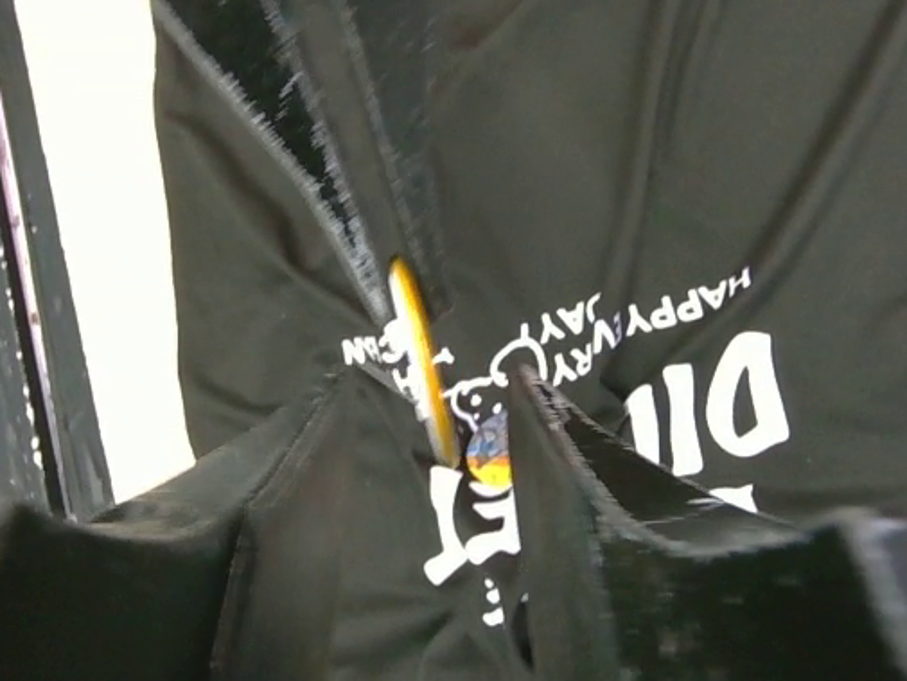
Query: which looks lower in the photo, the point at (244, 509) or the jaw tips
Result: In the photo, the point at (244, 509) appears lower than the jaw tips.
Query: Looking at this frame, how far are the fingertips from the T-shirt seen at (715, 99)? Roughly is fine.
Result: It's 9 in.
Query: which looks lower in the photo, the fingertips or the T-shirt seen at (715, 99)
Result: The fingertips are lower in the photo.
